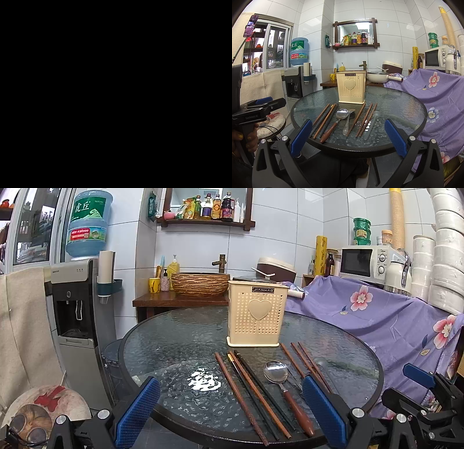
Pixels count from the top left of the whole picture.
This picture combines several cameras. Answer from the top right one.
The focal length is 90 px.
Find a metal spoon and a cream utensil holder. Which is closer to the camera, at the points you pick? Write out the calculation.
Metal spoon: pixel (347, 123), depth: about 27.8 cm
Cream utensil holder: pixel (351, 87), depth: about 42.6 cm
Compare the depths: 27.8 < 42.6
Answer: metal spoon
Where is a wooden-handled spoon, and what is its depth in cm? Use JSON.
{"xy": [340, 115], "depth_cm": 30.7}
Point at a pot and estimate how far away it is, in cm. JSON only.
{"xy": [378, 77], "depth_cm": 94.2}
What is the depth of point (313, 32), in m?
1.024
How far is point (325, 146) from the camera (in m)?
0.182
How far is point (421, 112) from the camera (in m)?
0.290
